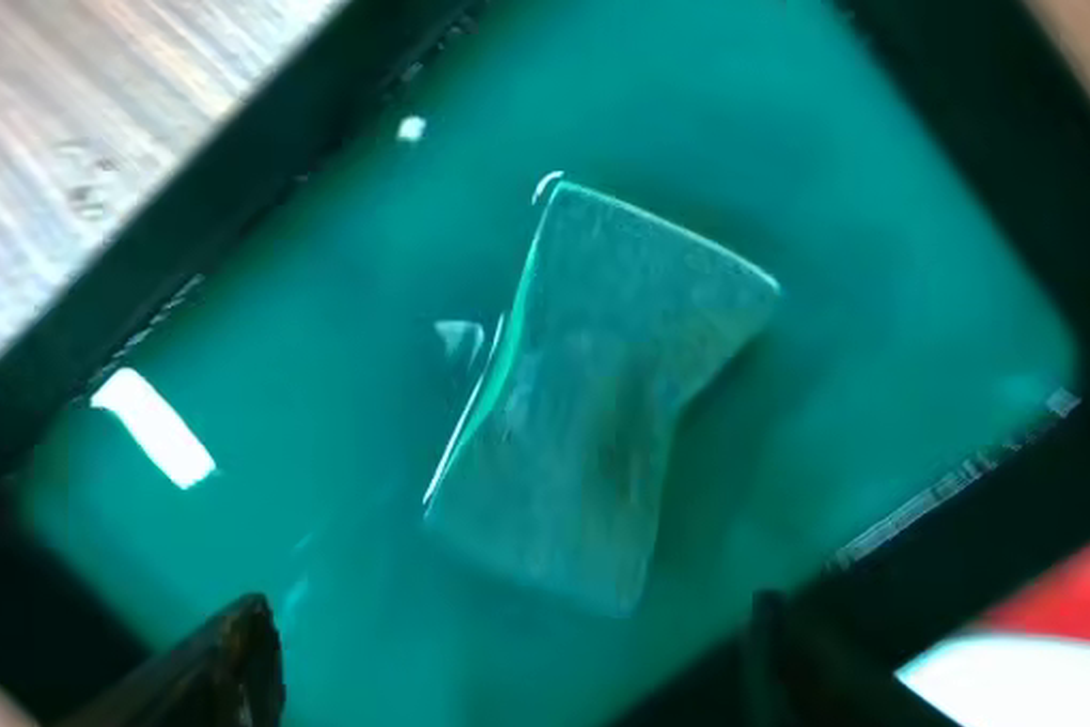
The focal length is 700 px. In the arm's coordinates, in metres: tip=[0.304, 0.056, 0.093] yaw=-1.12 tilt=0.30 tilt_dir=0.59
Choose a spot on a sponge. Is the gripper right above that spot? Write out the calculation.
Sponge: pixel (601, 407)
Spot straight below the gripper: (523, 480)
Error right in the image ≈ 0.018 m
Error up in the image ≈ 0.018 m
Image right, in the arm's axes = (cos(yaw), sin(yaw)) = (cos(-1.12), sin(-1.12)) = (0.436, -0.900)
Image up, in the arm's axes = (-sin(yaw), cos(yaw)) = (0.900, 0.436)
Move = error right × image right + error up × image up = 0.018 × (0.436, -0.900) + 0.018 × (0.900, 0.436) = (0.024, -0.008) m
Target = tip + move = (0.304, 0.056) + (0.024, -0.008) = (0.328, 0.048) m
Length of the move = √(0.024² + (-0.008)²) = 0.025 m
Lined up (within 0.02 m)? 0.025 ≥ 0.02, so no
